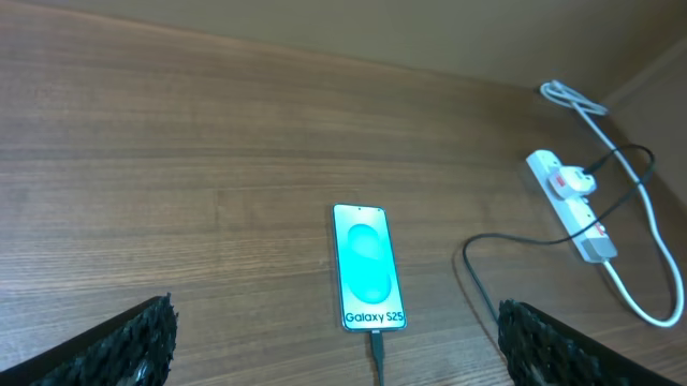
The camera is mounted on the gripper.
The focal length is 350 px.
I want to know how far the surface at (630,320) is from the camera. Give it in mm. 495 mm
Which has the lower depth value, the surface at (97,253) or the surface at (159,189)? the surface at (97,253)
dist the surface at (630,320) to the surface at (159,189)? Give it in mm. 646 mm
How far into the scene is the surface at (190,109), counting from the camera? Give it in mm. 430 mm
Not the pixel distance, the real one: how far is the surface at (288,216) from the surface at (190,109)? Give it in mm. 185 mm
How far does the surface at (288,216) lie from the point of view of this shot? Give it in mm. 395 mm
